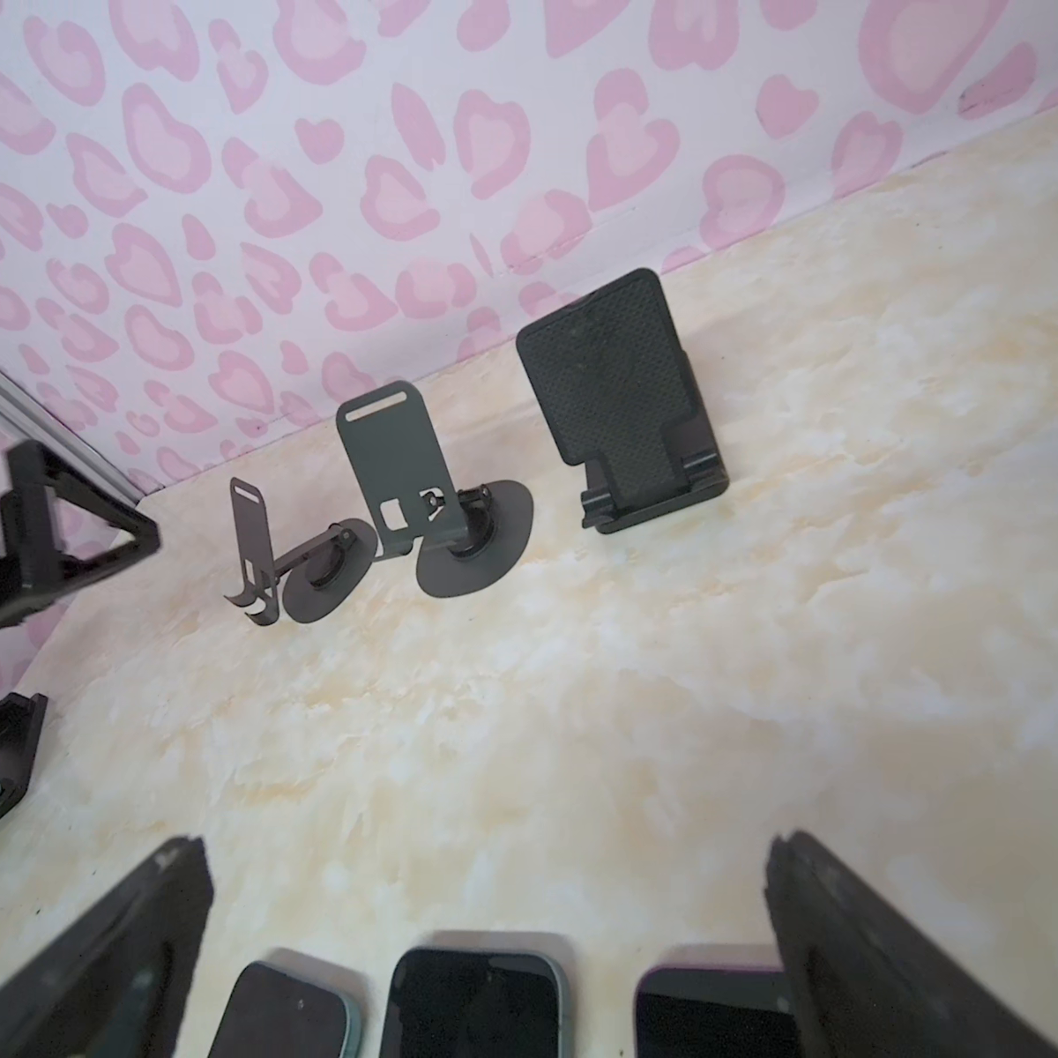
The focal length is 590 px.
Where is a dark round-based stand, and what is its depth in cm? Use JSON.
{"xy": [461, 567], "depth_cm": 35.6}
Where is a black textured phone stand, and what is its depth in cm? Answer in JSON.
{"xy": [607, 368], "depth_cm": 27.3}
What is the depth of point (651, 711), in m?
0.24
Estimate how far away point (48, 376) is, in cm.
68.7
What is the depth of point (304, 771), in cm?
32.4
